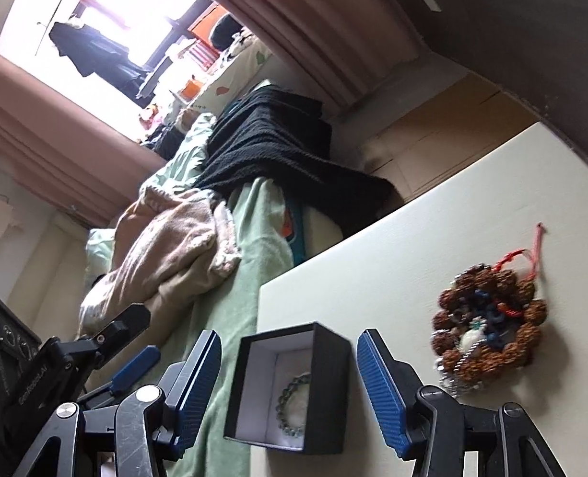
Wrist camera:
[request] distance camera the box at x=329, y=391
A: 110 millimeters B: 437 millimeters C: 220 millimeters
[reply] C
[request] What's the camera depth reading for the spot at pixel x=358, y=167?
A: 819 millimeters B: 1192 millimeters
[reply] B
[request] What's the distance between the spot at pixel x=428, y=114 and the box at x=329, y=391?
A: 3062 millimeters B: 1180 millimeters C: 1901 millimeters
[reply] B
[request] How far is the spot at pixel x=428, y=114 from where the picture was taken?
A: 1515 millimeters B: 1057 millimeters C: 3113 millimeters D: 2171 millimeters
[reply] B
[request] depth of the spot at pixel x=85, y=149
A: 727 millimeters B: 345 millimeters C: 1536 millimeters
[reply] C
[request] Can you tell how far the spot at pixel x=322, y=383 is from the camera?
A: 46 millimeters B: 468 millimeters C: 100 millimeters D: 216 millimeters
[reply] D
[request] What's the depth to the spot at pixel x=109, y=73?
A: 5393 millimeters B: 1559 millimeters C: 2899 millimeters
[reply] B
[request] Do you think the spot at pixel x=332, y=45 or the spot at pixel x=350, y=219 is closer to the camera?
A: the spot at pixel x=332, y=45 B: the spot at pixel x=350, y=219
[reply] B
